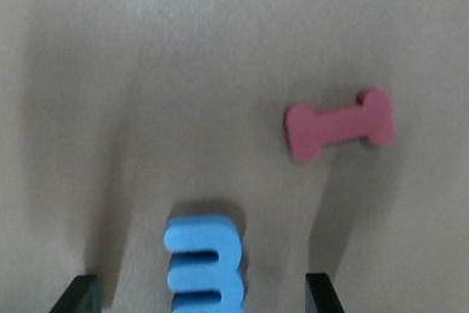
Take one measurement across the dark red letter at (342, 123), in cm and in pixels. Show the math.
Physical size ≈ 3.3 cm
Endpoints: (286, 136), (393, 113)
Apparent size = √((393 - 286)² + (136 - 113)²) = 109 px
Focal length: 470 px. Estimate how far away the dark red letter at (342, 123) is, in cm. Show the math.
Depth = focal length · physical size / apparent size = 470 · 3.3 / 109 = 14.2 cm
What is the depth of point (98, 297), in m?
0.152
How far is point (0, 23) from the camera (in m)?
0.137
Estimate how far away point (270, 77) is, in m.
0.145
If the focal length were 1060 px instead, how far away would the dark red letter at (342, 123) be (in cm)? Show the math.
Depth = focal length · physical size / apparent size = 1060 · 3.3 / 109 = 32.1 cm
